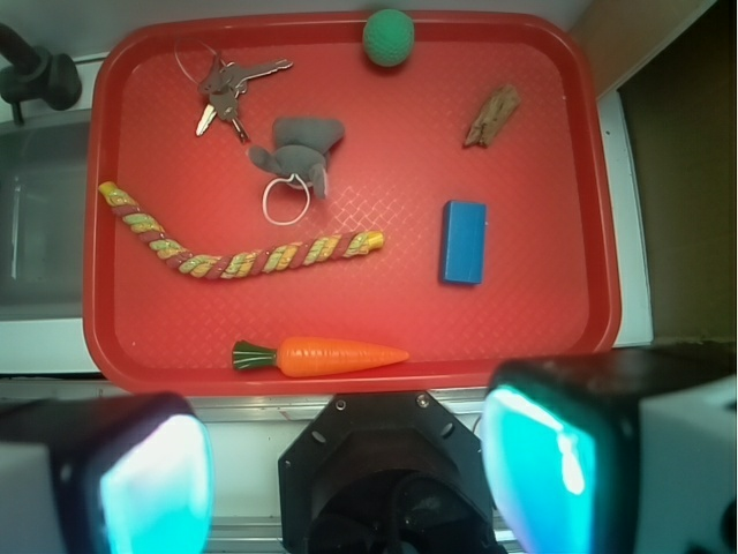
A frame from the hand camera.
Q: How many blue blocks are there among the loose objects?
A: There is one blue block.
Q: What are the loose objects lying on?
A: They are lying on a red tray with a raised rim.
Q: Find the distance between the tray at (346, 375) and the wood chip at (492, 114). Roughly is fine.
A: Around 244 mm.
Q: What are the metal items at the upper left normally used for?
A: Opening locks
